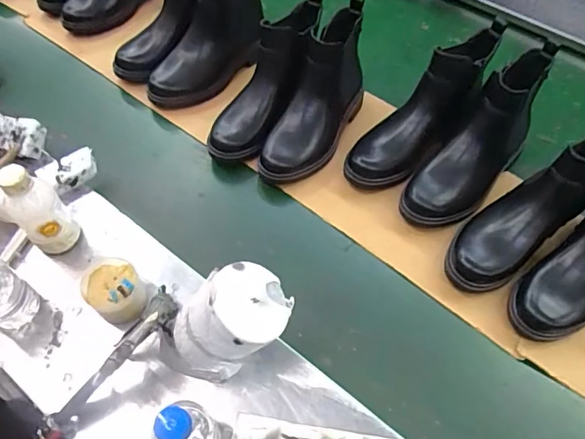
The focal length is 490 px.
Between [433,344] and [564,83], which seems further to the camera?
[564,83]

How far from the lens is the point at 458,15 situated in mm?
982

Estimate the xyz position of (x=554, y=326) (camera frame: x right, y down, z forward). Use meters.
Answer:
(0.309, 0.126, 0.573)

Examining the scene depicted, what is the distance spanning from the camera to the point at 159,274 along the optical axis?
61.1cm

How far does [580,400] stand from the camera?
561 mm

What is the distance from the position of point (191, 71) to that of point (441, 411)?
617mm

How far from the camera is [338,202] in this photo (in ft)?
2.325

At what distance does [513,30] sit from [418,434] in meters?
0.753

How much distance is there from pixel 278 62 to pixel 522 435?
584mm

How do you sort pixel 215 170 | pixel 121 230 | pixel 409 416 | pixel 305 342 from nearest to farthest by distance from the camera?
1. pixel 409 416
2. pixel 305 342
3. pixel 121 230
4. pixel 215 170

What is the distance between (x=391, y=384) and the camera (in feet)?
1.833

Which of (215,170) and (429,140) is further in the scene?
(215,170)

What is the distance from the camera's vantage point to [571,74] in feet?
2.855

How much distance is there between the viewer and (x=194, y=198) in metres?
0.726

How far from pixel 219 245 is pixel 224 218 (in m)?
0.048

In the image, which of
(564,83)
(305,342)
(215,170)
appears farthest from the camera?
(564,83)

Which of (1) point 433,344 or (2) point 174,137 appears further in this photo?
(2) point 174,137

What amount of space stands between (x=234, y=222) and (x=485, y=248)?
0.339 metres

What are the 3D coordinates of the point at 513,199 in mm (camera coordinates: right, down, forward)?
(283, -25, 628)

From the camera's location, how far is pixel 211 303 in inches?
17.03

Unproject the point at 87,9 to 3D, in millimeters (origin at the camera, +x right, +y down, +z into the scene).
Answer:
(-385, -392, 925)

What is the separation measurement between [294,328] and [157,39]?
0.531 metres

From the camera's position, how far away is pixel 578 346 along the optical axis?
589 millimetres
